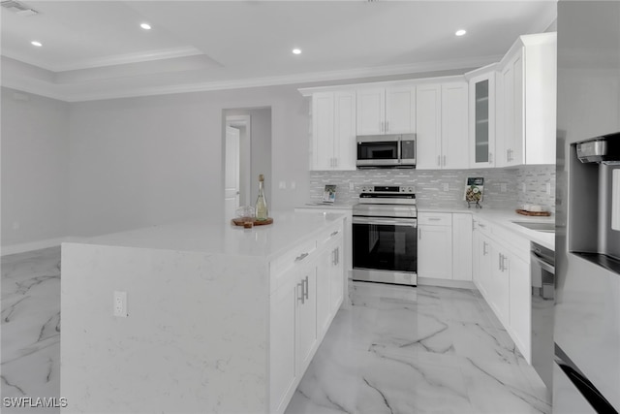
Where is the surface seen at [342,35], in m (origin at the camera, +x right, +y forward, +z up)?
(0.34, 3.41, 1.78)

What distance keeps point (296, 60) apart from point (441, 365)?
360 cm

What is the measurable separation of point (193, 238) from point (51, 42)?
4240mm

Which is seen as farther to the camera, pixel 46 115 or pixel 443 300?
pixel 46 115

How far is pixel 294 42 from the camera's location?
11.7ft

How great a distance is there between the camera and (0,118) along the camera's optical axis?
4.97 meters

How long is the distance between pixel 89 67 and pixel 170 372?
5213mm

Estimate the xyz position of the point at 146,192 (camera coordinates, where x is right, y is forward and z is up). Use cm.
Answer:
(-277, 557, 25)

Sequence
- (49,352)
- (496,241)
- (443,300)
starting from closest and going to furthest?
(49,352), (496,241), (443,300)

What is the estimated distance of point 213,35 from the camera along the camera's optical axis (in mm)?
3406

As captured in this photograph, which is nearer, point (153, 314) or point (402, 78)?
point (153, 314)

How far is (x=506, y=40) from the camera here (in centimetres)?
347

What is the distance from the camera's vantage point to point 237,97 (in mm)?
4992

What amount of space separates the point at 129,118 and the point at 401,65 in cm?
451

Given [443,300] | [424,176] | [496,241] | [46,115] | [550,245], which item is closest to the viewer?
[550,245]

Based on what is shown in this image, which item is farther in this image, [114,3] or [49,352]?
[114,3]

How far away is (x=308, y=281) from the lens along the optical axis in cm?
188

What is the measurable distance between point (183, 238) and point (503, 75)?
10.8 ft

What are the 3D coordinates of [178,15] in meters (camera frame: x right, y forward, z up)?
(-1.19, 2.98, 1.74)

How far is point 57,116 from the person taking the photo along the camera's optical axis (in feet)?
19.1

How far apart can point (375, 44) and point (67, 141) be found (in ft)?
18.8

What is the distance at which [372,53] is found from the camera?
386 cm

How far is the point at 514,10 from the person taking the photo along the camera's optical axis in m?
2.88
